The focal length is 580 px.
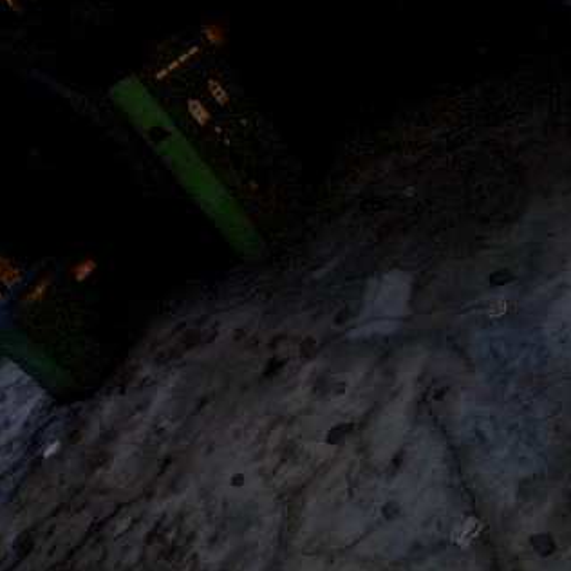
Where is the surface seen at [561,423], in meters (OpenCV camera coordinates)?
(1.39, 0.68, 2.88)

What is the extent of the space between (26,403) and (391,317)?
5475 millimetres

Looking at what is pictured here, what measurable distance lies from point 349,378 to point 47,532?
2893 mm

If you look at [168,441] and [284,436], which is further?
[168,441]

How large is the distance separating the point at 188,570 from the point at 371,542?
4.29 feet

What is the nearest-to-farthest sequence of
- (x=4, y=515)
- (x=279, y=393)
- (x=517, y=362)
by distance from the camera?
(x=517, y=362) < (x=279, y=393) < (x=4, y=515)

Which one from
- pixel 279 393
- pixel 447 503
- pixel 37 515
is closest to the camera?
pixel 447 503

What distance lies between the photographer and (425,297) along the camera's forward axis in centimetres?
433

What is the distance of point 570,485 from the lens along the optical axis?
264 centimetres

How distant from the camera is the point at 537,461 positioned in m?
2.82

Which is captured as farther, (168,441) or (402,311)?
(168,441)

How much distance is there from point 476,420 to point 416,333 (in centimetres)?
96

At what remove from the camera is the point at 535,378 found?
3.16m

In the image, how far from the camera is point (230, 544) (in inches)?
149

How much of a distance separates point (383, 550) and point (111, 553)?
2.27 meters

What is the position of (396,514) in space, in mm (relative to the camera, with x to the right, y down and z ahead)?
(601, 1167, 3145)

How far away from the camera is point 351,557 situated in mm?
3141

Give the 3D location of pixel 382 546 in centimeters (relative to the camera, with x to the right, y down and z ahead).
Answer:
(51, 129, 307)

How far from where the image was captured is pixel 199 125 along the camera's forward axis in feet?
19.6

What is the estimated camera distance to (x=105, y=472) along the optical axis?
537 cm

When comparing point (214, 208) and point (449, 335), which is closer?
point (449, 335)

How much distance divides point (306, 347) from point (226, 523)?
4.63 feet

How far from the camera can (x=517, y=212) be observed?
14.3 ft
